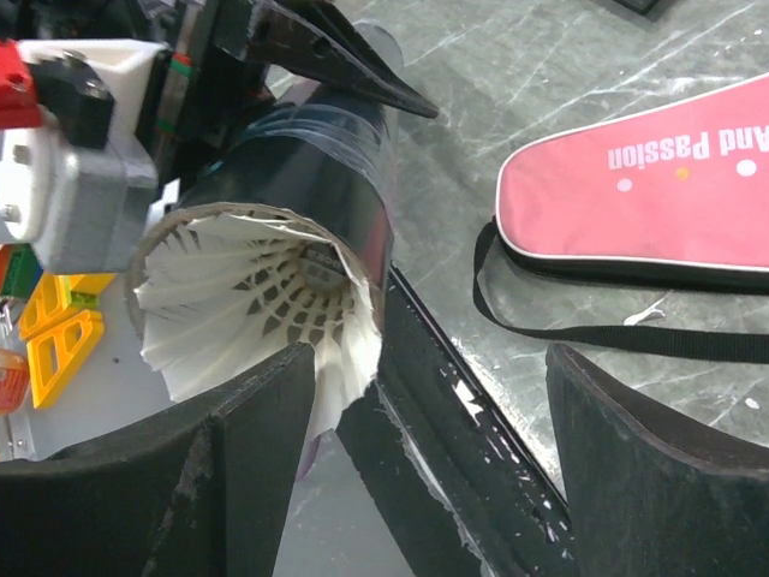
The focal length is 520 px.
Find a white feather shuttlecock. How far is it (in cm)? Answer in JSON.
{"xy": [251, 287], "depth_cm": 15.6}
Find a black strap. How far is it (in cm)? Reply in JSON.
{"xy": [728, 348], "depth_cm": 33.4}
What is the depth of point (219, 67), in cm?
19.1
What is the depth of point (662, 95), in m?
0.39
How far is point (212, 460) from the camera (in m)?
0.09
